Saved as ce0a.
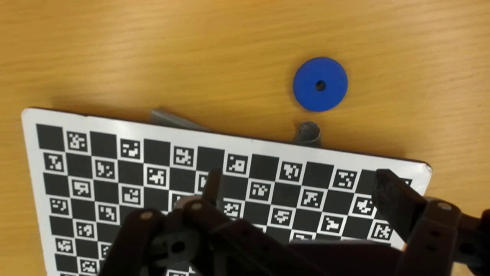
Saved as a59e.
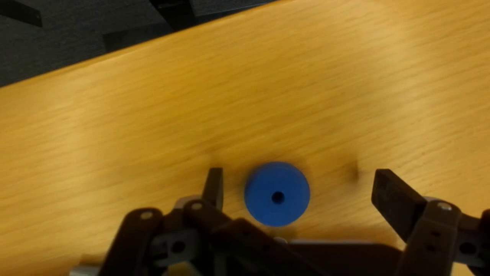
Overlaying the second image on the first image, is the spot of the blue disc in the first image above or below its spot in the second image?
Above
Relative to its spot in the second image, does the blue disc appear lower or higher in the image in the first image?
Higher
